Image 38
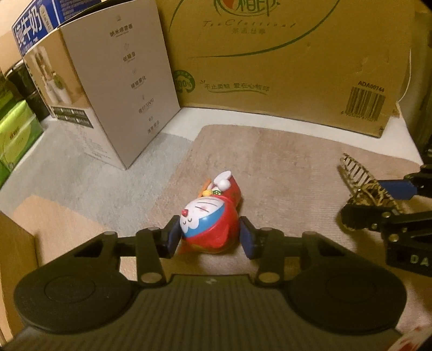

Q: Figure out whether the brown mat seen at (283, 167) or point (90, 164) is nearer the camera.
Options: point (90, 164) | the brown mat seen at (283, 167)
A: the brown mat seen at (283, 167)
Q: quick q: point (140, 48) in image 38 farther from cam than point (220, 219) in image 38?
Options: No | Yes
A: Yes
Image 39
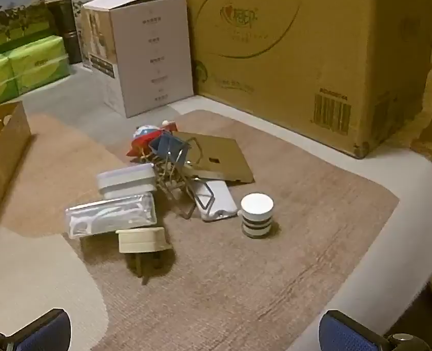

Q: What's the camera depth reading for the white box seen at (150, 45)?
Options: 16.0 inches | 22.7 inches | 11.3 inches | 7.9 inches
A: 22.7 inches
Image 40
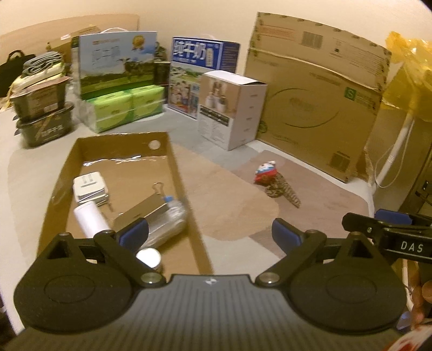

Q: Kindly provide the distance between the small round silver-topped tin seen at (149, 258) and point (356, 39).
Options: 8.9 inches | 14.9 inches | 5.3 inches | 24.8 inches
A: 24.8 inches
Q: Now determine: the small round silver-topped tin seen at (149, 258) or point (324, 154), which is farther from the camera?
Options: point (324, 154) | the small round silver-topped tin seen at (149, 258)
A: point (324, 154)
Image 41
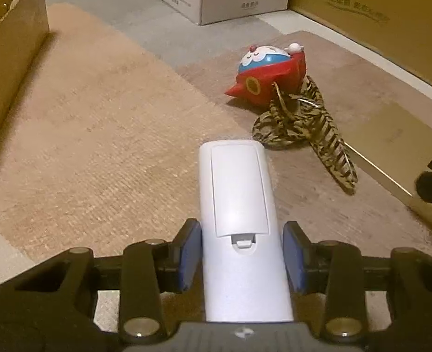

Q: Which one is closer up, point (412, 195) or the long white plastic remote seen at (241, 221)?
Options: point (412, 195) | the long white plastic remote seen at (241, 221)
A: the long white plastic remote seen at (241, 221)
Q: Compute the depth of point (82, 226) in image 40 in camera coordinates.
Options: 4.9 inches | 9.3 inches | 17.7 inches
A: 9.3 inches
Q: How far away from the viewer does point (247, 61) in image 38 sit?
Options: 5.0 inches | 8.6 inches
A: 8.6 inches
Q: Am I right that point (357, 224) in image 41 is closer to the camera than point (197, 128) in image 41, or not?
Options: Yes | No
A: Yes
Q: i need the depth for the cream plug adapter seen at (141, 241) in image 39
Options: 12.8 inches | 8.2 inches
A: 12.8 inches
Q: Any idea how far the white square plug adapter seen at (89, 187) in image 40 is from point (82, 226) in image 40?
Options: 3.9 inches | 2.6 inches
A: 3.9 inches
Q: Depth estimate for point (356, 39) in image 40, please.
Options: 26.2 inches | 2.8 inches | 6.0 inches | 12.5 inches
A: 12.5 inches
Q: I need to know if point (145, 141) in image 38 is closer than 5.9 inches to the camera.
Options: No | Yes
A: No
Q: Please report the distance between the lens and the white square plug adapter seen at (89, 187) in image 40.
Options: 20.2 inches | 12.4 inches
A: 12.4 inches
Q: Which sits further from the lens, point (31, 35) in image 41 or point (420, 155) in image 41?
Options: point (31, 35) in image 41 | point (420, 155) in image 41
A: point (31, 35) in image 41
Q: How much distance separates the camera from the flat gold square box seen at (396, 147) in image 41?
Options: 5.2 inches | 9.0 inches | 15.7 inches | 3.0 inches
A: 9.0 inches
